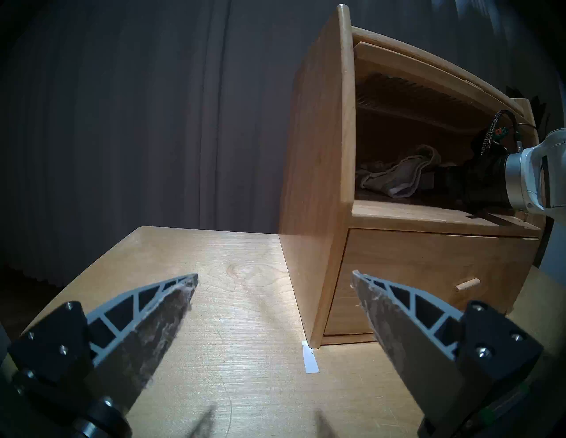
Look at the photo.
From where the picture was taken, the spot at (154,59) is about eight hundred twenty-two millimetres away.
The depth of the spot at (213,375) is two hundred two millimetres.
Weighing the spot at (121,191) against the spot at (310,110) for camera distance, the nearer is the spot at (310,110).
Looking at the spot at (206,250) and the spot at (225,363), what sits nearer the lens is the spot at (225,363).
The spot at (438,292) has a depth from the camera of two hundred forty millimetres.
